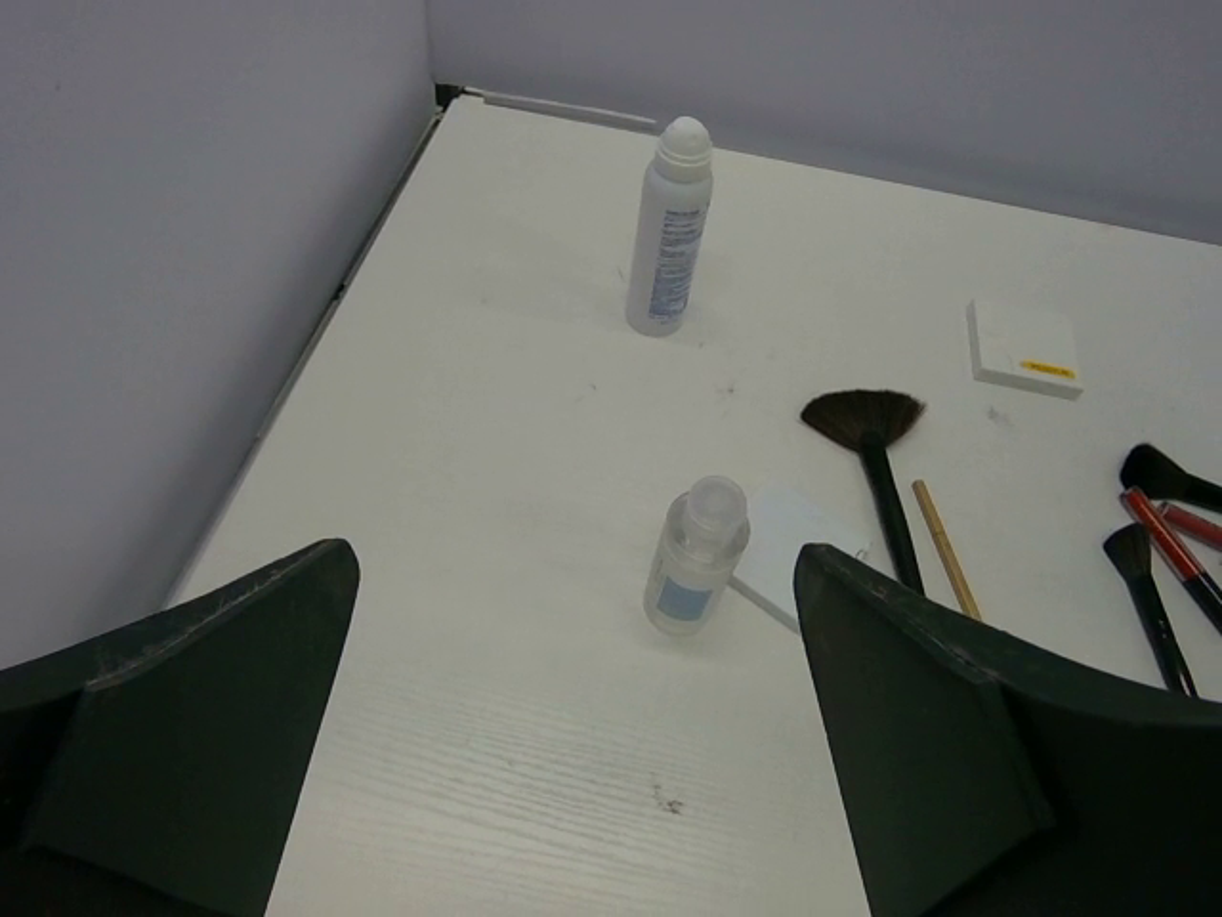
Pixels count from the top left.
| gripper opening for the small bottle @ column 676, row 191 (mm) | 41 |
